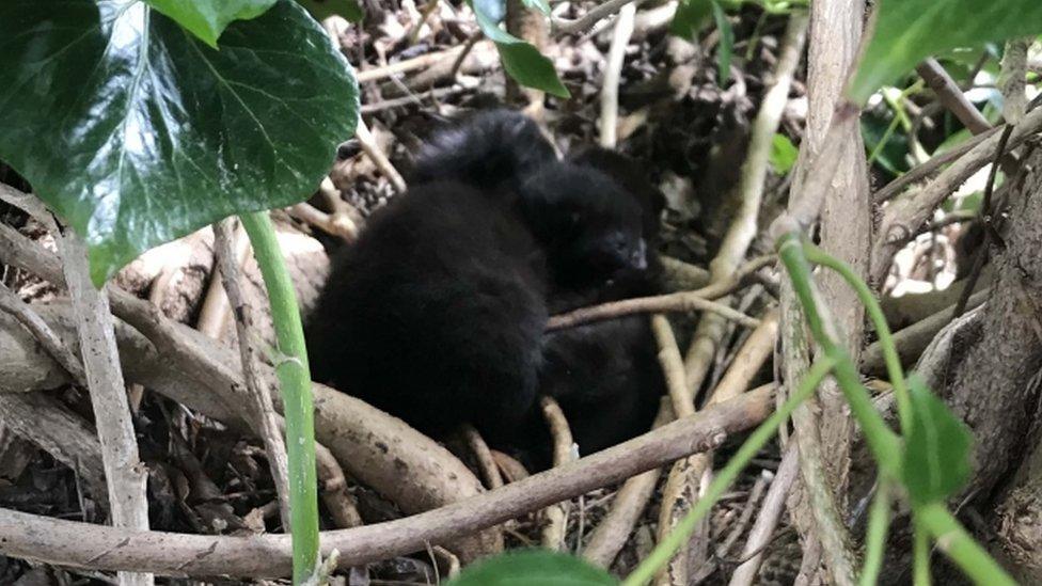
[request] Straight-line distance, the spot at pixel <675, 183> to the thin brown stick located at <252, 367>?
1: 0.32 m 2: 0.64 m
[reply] 2
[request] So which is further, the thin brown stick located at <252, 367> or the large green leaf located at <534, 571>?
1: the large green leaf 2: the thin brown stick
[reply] 2
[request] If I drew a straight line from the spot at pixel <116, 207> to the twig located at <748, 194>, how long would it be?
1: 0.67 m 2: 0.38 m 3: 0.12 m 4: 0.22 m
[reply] 1
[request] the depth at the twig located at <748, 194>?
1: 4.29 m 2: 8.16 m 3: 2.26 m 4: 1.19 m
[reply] 4
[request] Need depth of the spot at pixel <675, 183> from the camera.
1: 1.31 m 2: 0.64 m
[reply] 1
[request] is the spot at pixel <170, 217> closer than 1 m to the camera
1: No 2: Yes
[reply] 2
